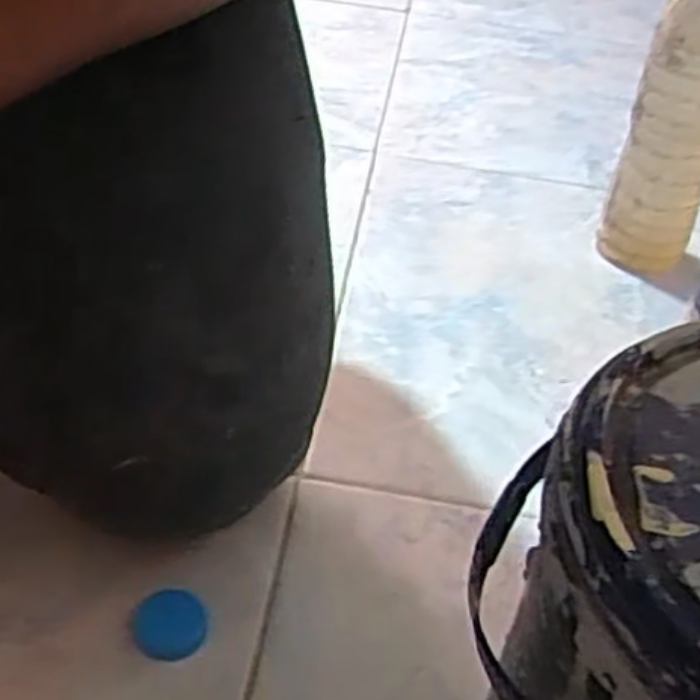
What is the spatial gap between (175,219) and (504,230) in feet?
1.343

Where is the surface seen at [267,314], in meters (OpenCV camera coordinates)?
(-0.033, -0.014, 0.391)

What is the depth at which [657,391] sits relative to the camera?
26.3 cm

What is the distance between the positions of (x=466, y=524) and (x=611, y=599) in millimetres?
282

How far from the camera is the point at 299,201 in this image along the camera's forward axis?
0.434 metres

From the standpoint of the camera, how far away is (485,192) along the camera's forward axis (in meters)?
0.774

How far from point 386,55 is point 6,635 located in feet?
2.544

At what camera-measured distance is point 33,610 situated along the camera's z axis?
421mm

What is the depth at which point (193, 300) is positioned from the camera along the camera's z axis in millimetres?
369

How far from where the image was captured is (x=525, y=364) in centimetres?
58.2

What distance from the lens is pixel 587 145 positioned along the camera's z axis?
0.855m

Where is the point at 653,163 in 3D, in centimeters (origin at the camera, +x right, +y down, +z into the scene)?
(20.3, -12.5, 65.5)

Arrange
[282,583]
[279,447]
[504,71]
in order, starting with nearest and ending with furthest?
[279,447], [282,583], [504,71]

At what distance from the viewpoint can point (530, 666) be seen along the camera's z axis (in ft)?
0.849

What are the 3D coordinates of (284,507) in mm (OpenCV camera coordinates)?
(-32, 76, 481)

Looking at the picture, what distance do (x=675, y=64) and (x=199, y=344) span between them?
39.5 cm

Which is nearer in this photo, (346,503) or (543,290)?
(346,503)

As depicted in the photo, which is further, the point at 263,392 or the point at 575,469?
the point at 263,392

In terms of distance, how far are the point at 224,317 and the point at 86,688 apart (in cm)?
15.7

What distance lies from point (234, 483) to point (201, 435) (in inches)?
0.95

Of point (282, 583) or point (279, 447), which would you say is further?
point (282, 583)

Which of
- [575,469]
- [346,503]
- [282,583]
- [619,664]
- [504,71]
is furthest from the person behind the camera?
[504,71]

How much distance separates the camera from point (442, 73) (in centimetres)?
98.8
